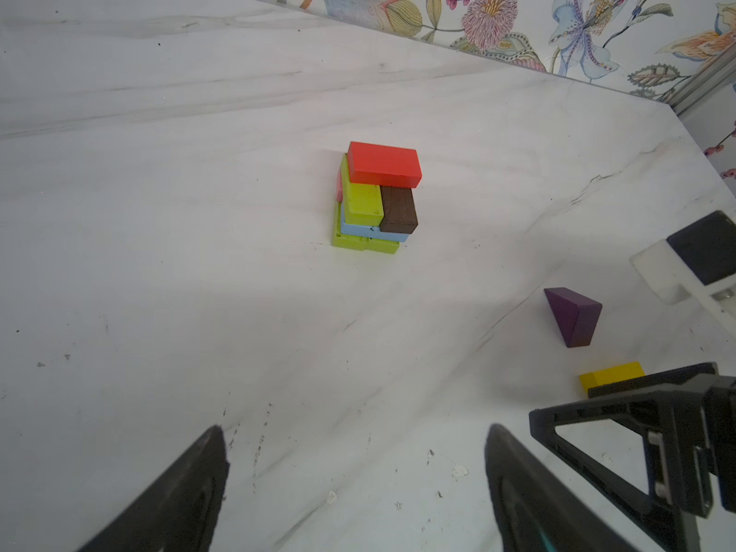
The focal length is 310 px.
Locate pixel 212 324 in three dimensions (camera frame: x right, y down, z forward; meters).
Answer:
(-0.115, 0.033, 0.226)

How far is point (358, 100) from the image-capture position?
0.37 metres

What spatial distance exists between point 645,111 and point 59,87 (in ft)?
2.81

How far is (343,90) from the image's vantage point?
14.74 inches

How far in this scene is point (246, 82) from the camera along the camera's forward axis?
0.34 metres

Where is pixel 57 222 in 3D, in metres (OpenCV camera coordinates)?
(-0.234, -0.038, 0.223)

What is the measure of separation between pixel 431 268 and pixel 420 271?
0.040 feet

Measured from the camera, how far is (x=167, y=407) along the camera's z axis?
19.8 cm

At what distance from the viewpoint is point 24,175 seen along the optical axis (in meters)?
0.23

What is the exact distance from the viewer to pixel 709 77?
60.8 cm

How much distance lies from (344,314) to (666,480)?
19.7 cm

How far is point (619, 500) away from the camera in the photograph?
6.35 inches

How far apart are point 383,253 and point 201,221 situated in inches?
6.34

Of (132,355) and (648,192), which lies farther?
(648,192)

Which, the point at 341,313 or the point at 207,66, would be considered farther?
the point at 207,66

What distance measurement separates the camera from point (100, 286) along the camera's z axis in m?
0.21

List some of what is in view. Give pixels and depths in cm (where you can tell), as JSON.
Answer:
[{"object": "tower", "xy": [376, 196], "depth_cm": 25.9}, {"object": "purple block", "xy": [572, 315], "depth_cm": 29.9}, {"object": "yellow block", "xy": [610, 375]}]

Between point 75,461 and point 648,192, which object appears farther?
point 648,192
